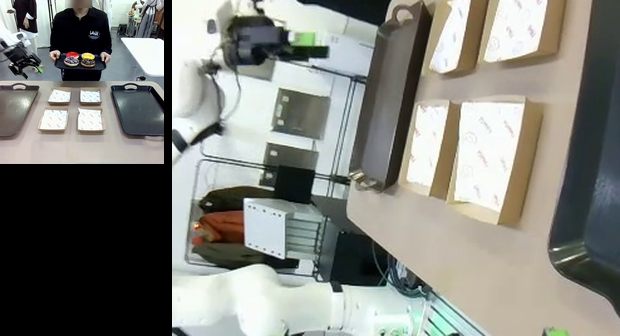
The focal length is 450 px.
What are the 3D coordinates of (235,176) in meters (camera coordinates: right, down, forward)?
(-1.546, 0.057, 4.215)

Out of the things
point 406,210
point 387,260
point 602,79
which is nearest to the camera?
point 602,79

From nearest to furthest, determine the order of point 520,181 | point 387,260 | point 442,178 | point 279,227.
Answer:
point 520,181 < point 442,178 < point 387,260 < point 279,227

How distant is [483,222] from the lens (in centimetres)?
55.3

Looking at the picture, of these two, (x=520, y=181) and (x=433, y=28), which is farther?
(x=433, y=28)

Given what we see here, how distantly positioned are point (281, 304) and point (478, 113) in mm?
595

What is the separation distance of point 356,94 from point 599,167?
4.285 meters

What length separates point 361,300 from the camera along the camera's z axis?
982 mm

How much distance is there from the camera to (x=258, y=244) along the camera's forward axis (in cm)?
208.1

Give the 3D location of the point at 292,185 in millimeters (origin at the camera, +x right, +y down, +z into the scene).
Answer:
(-561, 86, 2414)

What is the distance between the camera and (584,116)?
0.390 m

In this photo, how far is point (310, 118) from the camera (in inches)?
174.42

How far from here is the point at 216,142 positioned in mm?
4121

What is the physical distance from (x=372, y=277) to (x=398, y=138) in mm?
1096

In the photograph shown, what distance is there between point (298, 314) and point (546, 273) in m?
0.641

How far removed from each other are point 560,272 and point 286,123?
4.185 meters

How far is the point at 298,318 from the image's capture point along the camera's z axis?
919 millimetres

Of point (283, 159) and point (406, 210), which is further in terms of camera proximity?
point (283, 159)

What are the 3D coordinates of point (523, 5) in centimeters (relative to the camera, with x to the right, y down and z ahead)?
(15.8, -20.7, 53.5)

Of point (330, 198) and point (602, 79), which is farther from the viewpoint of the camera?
point (330, 198)

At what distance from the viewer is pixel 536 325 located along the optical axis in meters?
0.423

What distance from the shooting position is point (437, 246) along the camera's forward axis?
663 millimetres

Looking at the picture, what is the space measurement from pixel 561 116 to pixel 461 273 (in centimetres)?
24.7
